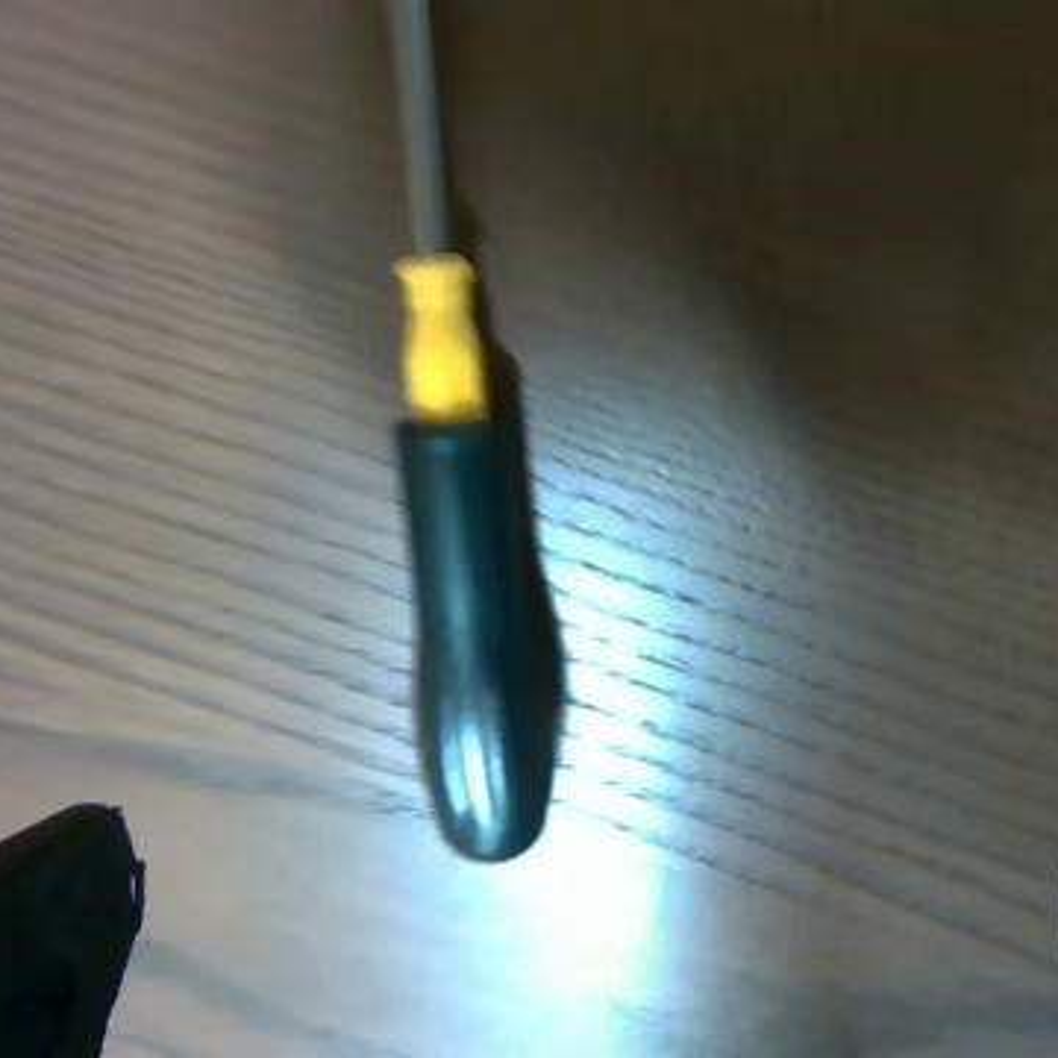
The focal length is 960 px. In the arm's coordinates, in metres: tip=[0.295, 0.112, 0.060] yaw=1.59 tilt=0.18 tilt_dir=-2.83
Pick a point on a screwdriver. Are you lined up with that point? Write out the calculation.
Screwdriver: pixel (486, 627)
Spot straight below the gripper: (624, 604)
Error right in the image ≈ -0.021 m
Error up in the image ≈ 0.002 m
Image right, in the arm's axes = (cos(yaw), sin(yaw)) = (cos(1.59), sin(1.59)) = (-0.019, 1.000)
Image up, in the arm's axes = (-sin(yaw), cos(yaw)) = (-1.000, -0.019)
Move = error right × image right + error up × image up = -0.021 × (-0.019, 1.000) + 0.002 × (-1.000, -0.019) = (-0.002, -0.021) m
New position = tip + move = (0.295, 0.112) + (-0.002, -0.021) = (0.293, 0.091) m
Length of the move = √((-0.002)² + (-0.021)²) = 0.021 m
Lined up (within 0.02 m)? 0.021 ≥ 0.02, so no
